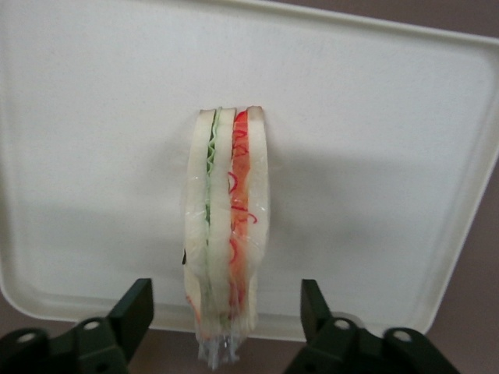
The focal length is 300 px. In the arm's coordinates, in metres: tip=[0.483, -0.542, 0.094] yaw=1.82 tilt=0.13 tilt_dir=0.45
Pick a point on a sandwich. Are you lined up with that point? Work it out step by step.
Sandwich: at (226, 234)
Going straight down, the gripper lands at: (229, 284)
Error right in the image ≈ -0.001 m
Error up in the image ≈ 0.027 m
Image right, in the arm's axes = (cos(yaw), sin(yaw)) = (cos(1.82), sin(1.82)) = (-0.247, 0.969)
Image up, in the arm's axes = (-sin(yaw), cos(yaw)) = (-0.969, -0.247)
Move = error right × image right + error up × image up = -0.001 × (-0.247, 0.969) + 0.027 × (-0.969, -0.247) = (-0.026, -0.008) m
Target = tip + move = (0.483, -0.542) + (-0.026, -0.008) = (0.457, -0.550) m
Length of the move = √((-0.026)² + (-0.008)²) = 0.027 m
Lined up (within 0.02 m)? 0.027 ≥ 0.02, so no
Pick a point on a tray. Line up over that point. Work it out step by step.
Tray: at (374, 117)
Going straight down, the gripper lands at: (229, 284)
Error right in the image ≈ 0.108 m
Error up in the image ≈ 0.085 m
Image right, in the arm's axes = (cos(yaw), sin(yaw)) = (cos(1.82), sin(1.82)) = (-0.247, 0.969)
Image up, in the arm's axes = (-sin(yaw), cos(yaw)) = (-0.969, -0.247)
Move = error right × image right + error up × image up = 0.108 × (-0.247, 0.969) + 0.085 × (-0.969, -0.247) = (-0.109, 0.084) m
Target = tip + move = (0.483, -0.542) + (-0.109, 0.084) = (0.374, -0.458) m
Length of the move = √((-0.109)² + 0.084²) = 0.138 m
Already lined up (within 0.02 m)? 0.138 ≥ 0.02, so no
